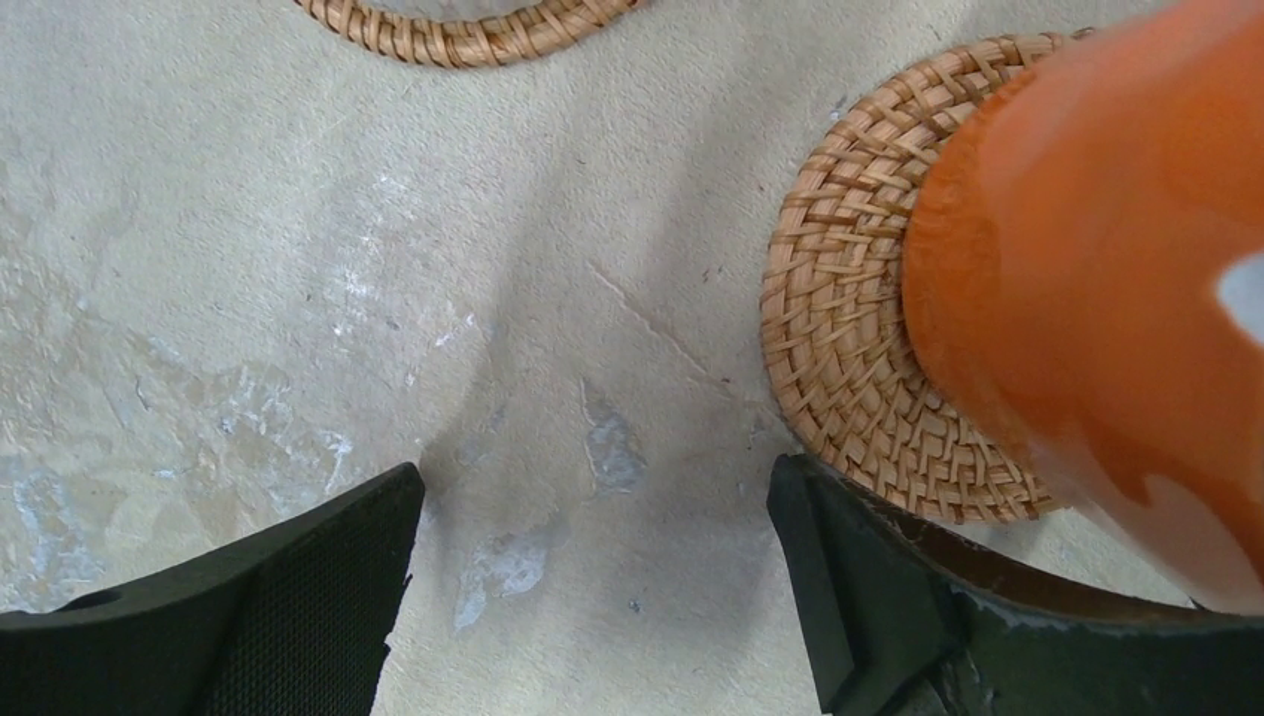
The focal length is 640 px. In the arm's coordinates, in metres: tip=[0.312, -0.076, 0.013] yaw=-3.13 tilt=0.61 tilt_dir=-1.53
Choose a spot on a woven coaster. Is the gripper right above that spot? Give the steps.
Woven coaster: at (871, 418)
Spot straight below the gripper: (608, 467)
Gap right in the picture: about 0.060 m
Gap up in the picture: about 0.013 m
Picture right, in the arm's axes = (cos(yaw), sin(yaw)) = (cos(-3.13), sin(-3.13)) = (-1.000, -0.012)
Picture up, in the arm's axes = (-sin(yaw), cos(yaw)) = (0.012, -1.000)
Move = gap right * picture right + gap up * picture up = 0.060 * (-1.000, -0.012) + 0.013 * (0.012, -1.000) = (-0.060, -0.014) m
Goal = tip + move = (0.312, -0.076) + (-0.060, -0.014) = (0.252, -0.090) m
Length of the move = sqrt((-0.060)^2 + (-0.014)^2) = 0.062 m
Lined up (within 0.02 m)? 0.062 >= 0.02, so no
